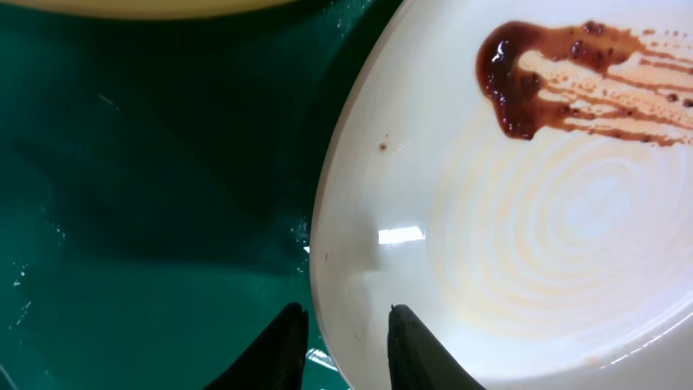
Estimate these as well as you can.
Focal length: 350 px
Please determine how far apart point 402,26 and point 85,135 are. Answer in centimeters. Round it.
8 centimeters
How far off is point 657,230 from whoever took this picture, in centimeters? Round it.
13 centimeters
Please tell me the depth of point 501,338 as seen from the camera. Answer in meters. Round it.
0.12 meters
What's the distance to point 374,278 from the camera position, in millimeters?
101 millimeters
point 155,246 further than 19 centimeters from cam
No
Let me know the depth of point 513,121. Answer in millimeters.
95 millimeters
